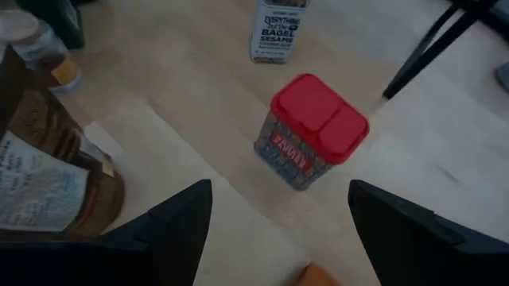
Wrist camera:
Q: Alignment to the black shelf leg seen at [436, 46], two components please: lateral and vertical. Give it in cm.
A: 15 right / 6 up
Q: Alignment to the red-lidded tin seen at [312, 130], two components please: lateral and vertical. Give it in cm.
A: 3 right / 0 up
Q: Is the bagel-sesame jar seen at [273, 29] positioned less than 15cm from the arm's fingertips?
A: no
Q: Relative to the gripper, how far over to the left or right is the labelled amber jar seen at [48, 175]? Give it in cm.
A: 12 left
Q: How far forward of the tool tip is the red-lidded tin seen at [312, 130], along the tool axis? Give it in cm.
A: 7
